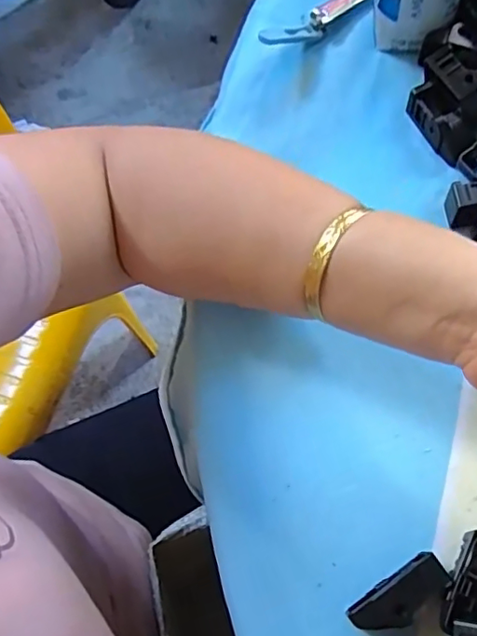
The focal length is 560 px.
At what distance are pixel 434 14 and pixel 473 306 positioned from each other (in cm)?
22.8

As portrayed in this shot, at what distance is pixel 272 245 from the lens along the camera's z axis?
9.96 inches

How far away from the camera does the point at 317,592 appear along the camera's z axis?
25.5cm

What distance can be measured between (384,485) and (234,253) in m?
0.137

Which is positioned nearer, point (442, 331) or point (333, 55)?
point (442, 331)

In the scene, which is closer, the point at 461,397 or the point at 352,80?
the point at 461,397

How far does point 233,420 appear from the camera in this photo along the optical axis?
0.308 meters

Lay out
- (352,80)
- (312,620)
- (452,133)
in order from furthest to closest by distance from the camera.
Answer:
(352,80) → (452,133) → (312,620)

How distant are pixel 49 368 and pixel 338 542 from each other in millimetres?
579

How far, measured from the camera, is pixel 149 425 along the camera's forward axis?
59.9 cm

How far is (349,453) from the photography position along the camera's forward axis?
0.280 m

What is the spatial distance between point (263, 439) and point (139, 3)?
1.673 m

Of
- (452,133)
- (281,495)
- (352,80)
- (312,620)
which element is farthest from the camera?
(352,80)

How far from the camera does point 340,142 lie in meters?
0.358

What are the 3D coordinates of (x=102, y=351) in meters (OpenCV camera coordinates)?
(-0.275, 0.081, 1.213)

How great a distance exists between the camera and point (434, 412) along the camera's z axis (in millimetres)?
285

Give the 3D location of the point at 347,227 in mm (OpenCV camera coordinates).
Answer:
(47, -36, 241)

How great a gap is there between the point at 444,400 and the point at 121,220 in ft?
0.609

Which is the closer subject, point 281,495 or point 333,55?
point 281,495

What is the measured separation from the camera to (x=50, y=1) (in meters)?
1.704

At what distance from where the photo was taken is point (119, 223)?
0.935 feet

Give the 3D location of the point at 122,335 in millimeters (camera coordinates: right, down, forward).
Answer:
(-234, 49, 1226)

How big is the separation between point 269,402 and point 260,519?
6.2 cm
